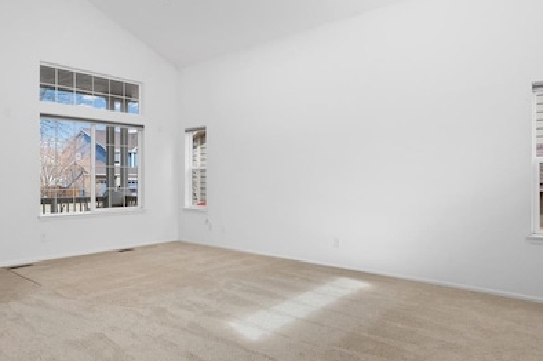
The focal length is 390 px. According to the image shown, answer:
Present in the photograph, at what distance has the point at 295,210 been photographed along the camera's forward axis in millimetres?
5867

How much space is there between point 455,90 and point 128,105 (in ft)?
16.3

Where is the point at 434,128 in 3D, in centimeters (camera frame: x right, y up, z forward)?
(180, 59, 476)

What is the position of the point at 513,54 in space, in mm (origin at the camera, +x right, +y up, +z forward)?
(2372, 1264, 4316)

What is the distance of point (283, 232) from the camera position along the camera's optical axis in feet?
19.7

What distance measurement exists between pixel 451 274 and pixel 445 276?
0.19 ft

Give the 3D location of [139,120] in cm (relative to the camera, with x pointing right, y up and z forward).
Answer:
(-236, 107, 672)

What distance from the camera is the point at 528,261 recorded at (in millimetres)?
4261

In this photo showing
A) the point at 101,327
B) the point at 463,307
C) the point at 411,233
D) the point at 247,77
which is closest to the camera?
the point at 101,327

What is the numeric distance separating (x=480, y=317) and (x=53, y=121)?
19.4 feet

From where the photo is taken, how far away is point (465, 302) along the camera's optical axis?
4.09 m

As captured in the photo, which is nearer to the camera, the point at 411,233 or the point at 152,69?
the point at 411,233

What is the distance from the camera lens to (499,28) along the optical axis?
14.4 feet

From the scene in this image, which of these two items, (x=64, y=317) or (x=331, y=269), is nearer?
(x=64, y=317)

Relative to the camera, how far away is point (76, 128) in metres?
5.98

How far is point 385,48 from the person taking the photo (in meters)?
5.09

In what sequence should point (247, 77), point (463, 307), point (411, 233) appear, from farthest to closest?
point (247, 77) > point (411, 233) > point (463, 307)

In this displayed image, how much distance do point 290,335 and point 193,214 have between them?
442cm

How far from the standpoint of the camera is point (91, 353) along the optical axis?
255 centimetres

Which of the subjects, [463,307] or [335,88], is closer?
[463,307]

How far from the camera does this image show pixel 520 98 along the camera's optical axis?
4291 mm

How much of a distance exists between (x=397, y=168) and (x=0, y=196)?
5.18 m

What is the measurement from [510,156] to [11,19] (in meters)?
6.35
